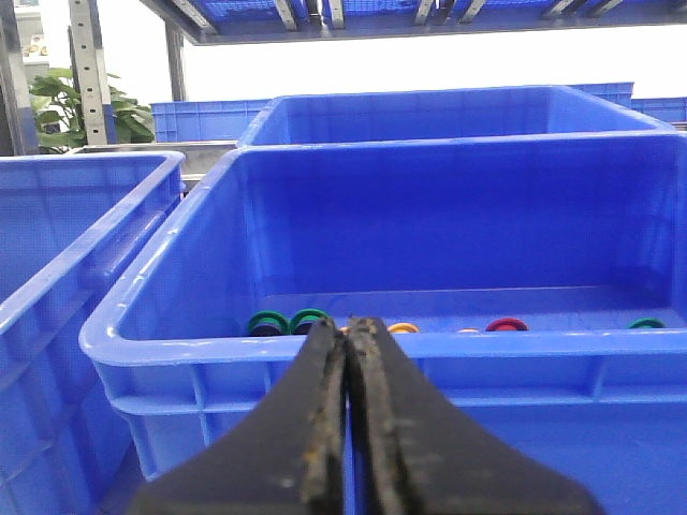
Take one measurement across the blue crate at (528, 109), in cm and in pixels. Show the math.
Actual size ≈ 42.6 cm
Edges: (252, 122), (618, 107)
Size in the image = √((618 − 252)² + (122 − 107)²) = 366 px
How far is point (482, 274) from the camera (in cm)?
54.1
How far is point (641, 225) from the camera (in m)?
0.52
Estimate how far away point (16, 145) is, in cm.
97.3
